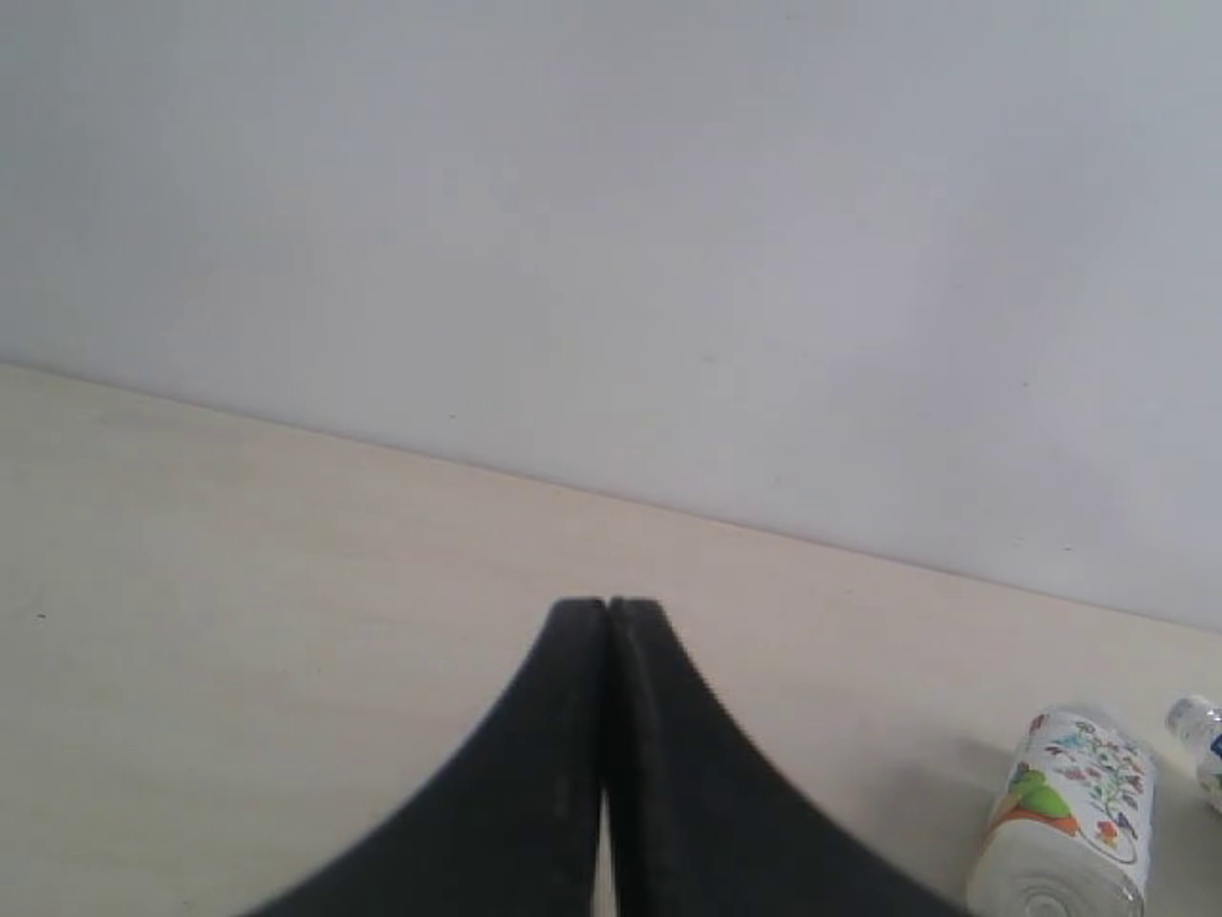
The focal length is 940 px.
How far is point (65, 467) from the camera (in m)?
0.553
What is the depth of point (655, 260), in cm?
62.8
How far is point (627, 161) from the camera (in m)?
0.599
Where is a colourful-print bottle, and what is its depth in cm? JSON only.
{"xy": [1070, 831], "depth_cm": 38.8}
